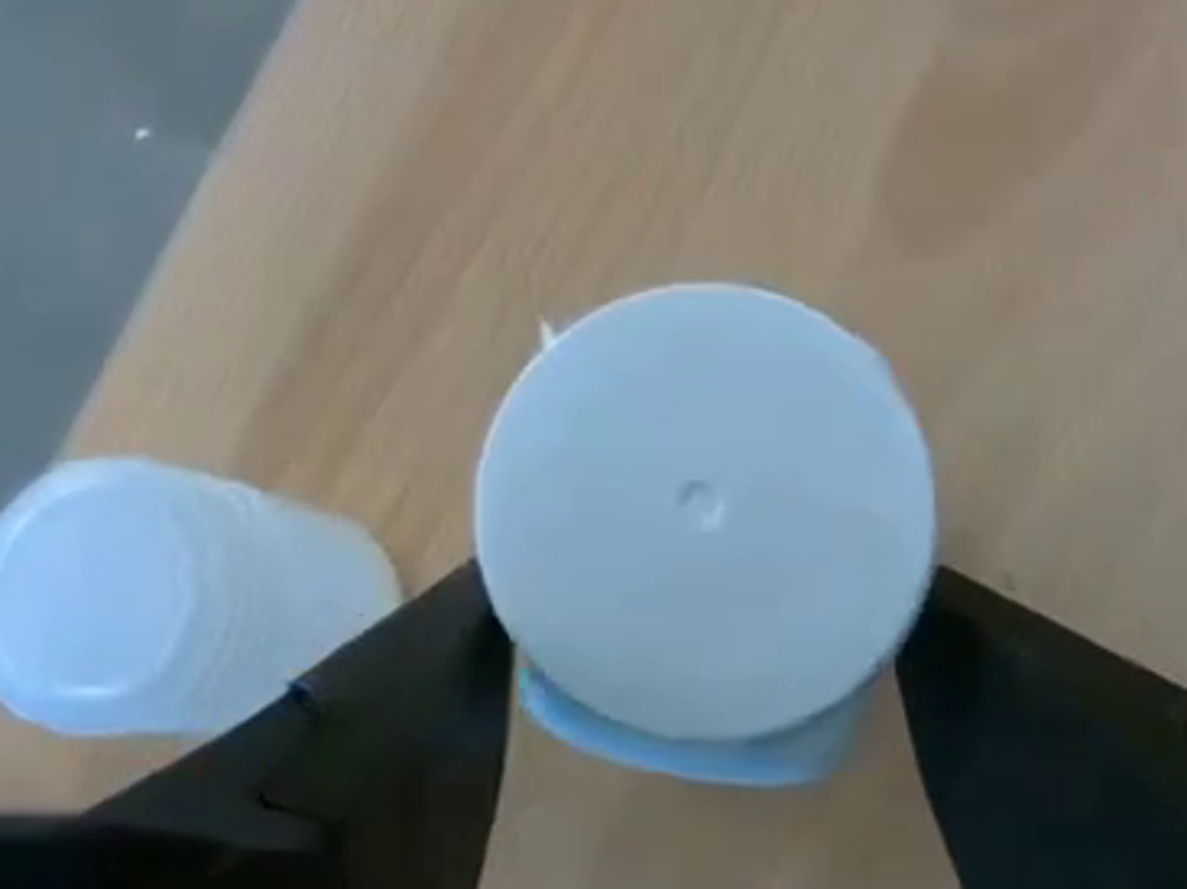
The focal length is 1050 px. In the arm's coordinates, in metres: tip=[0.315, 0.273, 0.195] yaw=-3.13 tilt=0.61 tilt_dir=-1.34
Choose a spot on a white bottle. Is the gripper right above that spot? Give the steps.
White bottle: pixel (705, 507)
Spot straight below the gripper: (726, 613)
Error right in the picture ≈ 0.000 m
Error up in the picture ≈ 0.007 m
Picture right, in the arm's axes = (cos(yaw), sin(yaw)) = (cos(-3.13), sin(-3.13)) = (-1.000, -0.012)
Picture up, in the arm's axes = (-sin(yaw), cos(yaw)) = (0.012, -1.000)
Move = error right * picture right + error up * picture up = 0.000 * (-1.000, -0.012) + 0.007 * (0.012, -1.000) = (0.000, -0.007) m
Goal = tip + move = (0.315, 0.273) + (0.000, -0.007) = (0.315, 0.266) m
Length of the move = sqrt(0.000^2 + (-0.007)^2) = 0.007 m
Lined up (within 0.02 m)? 0.007 < 0.02, so yes
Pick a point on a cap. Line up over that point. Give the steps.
Cap: pixel (883, 653)
Spot straight below the gripper: (726, 613)
Error right in the picture ≈ 0.014 m
Error up in the picture ≈ -0.005 m
Picture right, in the arm's axes = (cos(yaw), sin(yaw)) = (cos(-3.13), sin(-3.13)) = (-1.000, -0.012)
Picture up, in the arm's axes = (-sin(yaw), cos(yaw)) = (0.012, -1.000)
Move = error right * picture right + error up * picture up = 0.014 * (-1.000, -0.012) + (-0.005) * (0.012, -1.000) = (-0.014, 0.005) m
Goal = tip + move = (0.315, 0.273) + (-0.014, 0.005) = (0.301, 0.278) m
Length of the move = sqrt((-0.014)^2 + 0.005^2) = 0.015 m
Already lined up (within 0.02 m)? 0.015 < 0.02, so yes
